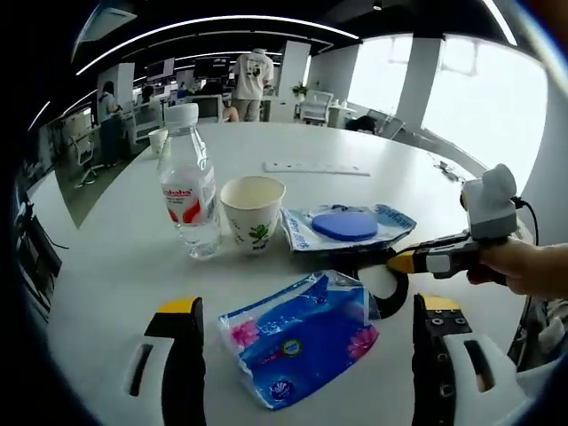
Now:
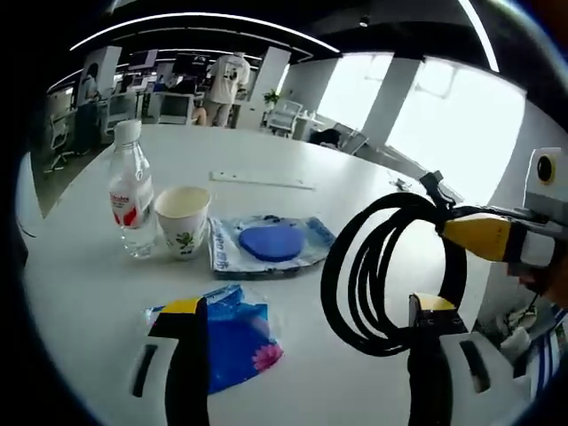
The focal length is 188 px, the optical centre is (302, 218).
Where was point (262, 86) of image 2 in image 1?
[287, 80]
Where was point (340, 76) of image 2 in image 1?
[364, 62]
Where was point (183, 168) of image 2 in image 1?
[232, 162]
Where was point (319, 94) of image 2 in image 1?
[346, 82]
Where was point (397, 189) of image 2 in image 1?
[442, 172]
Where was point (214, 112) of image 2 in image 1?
[244, 110]
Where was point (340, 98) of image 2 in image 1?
[368, 83]
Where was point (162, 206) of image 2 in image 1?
[232, 197]
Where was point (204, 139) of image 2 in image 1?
[245, 134]
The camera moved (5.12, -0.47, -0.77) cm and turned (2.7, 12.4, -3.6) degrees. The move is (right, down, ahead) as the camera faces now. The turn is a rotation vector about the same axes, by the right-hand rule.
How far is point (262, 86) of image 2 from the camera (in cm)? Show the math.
In image 1: (287, 80)
Lens distortion: too large to triangulate
Depth ≈ 427.3 cm
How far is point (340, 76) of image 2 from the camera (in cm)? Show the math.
In image 1: (364, 62)
Lens distortion: too large to triangulate
Depth ≈ 319.4 cm
